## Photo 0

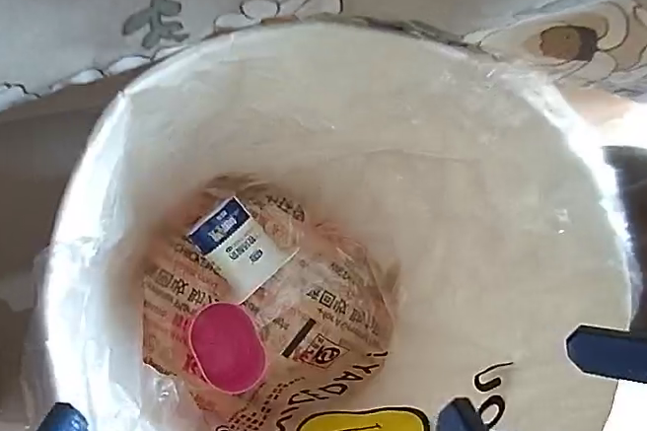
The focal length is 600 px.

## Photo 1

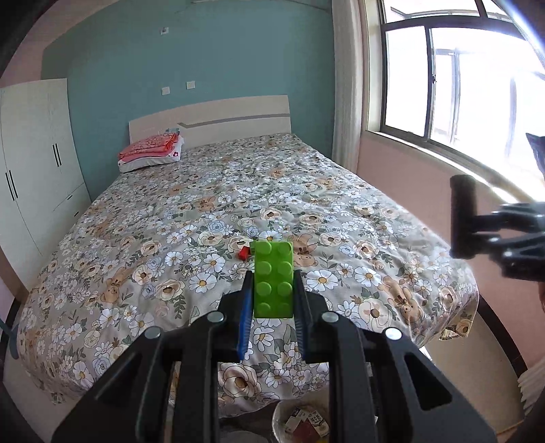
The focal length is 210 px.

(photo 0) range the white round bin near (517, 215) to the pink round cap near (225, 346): 0.239 m
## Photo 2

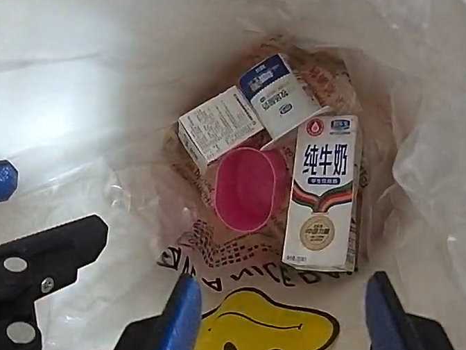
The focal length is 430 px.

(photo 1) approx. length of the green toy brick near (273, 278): 0.042 m
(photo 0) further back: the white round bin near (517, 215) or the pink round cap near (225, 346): The pink round cap
